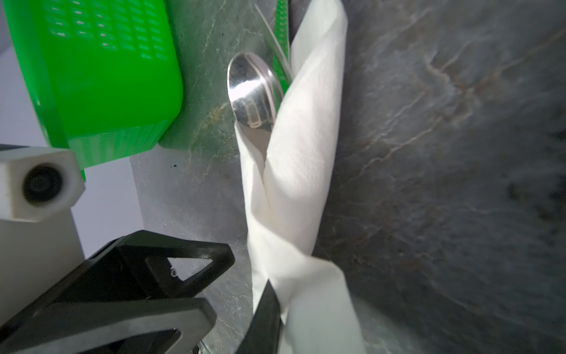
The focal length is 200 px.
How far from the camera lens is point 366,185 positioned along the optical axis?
0.084 metres

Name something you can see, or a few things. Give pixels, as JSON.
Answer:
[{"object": "napkin", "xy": [293, 183]}, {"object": "spoon bowl", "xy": [251, 89]}]

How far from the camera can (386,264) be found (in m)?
0.083

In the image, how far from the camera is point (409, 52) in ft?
0.215

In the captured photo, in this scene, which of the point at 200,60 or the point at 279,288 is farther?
the point at 200,60

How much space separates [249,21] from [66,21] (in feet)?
0.392

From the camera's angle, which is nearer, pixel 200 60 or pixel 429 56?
pixel 429 56

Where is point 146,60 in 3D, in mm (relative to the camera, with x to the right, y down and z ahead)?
(-118, -87, 167)

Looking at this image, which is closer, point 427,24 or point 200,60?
point 427,24

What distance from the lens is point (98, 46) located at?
13.9 centimetres

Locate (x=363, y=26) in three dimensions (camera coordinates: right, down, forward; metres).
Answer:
(0.029, -0.050, 0.074)

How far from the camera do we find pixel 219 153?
0.171 metres

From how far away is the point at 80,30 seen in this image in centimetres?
13.2

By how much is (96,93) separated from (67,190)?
67mm

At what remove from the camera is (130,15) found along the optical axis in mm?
161

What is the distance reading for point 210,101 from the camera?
168mm

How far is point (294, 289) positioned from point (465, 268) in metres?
0.056
